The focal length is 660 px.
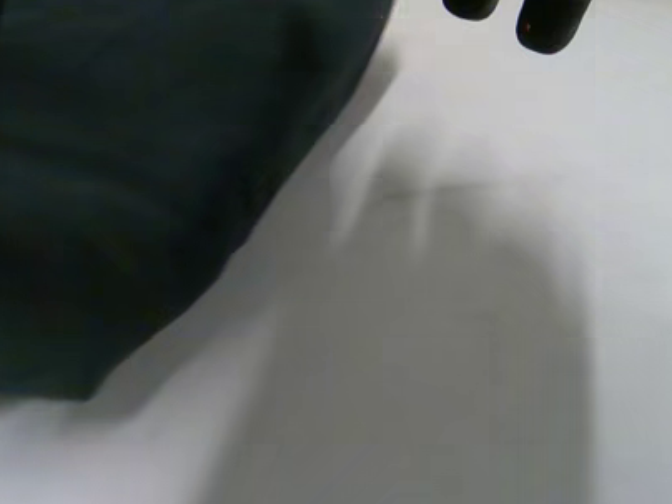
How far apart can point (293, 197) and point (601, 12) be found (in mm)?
336

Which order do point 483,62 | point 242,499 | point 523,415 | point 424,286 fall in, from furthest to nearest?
point 483,62 → point 424,286 → point 523,415 → point 242,499

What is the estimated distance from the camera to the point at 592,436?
149mm

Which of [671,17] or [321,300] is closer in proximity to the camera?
[321,300]

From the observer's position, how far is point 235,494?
0.125m

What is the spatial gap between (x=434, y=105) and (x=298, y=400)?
17.6cm

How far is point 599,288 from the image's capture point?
7.56 inches

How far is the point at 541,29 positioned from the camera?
14.9 centimetres

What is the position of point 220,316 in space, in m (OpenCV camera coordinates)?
(-0.029, 0.016, 0.164)

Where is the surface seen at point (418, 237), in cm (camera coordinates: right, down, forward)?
(2.4, -0.5, 20.3)

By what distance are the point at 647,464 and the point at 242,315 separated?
0.308ft

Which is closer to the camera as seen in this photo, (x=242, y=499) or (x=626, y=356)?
(x=242, y=499)

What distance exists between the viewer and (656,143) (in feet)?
0.903

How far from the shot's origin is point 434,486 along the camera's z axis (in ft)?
0.437

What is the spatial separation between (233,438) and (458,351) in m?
0.060

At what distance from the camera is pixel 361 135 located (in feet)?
0.833

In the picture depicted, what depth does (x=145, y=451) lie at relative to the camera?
0.130 metres

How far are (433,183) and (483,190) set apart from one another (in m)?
0.017

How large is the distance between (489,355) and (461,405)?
0.019m

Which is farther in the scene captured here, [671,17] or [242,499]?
[671,17]

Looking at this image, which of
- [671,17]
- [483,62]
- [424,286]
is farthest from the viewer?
[671,17]

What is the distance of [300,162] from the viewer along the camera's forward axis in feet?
0.725

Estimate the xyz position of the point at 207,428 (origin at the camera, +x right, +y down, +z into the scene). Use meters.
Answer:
(-0.027, 0.036, 0.136)
